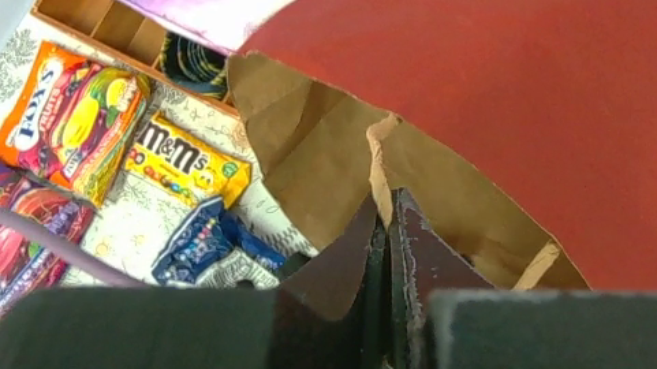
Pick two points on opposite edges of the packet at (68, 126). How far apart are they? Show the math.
Real size ≈ 12.5 cm
Endpoints: (45, 178), (98, 63)
Size in pixels = sqrt((98 - 45)^2 + (178 - 63)^2) = 127 px
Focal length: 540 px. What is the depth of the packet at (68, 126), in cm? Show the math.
Distance = focal length * real size / size in pixels = 540 * 12.5 / 127 = 53.1 cm
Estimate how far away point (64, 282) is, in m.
0.504
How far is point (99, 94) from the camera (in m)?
0.520
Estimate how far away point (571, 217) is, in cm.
21.1
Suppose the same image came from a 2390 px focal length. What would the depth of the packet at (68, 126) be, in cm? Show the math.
Distance = focal length * real size / size in pixels = 2390 * 12.5 / 127 = 235.2 cm
